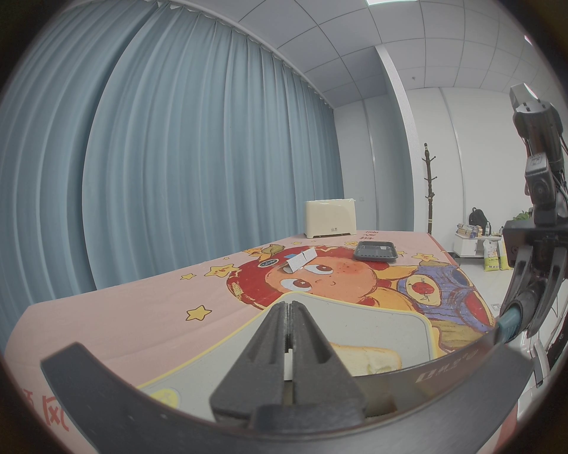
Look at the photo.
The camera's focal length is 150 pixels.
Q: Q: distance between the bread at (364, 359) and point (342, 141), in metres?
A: 3.22 meters
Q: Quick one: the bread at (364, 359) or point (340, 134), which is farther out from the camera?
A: point (340, 134)
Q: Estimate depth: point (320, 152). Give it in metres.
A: 2.02 meters
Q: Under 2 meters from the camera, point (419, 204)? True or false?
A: true
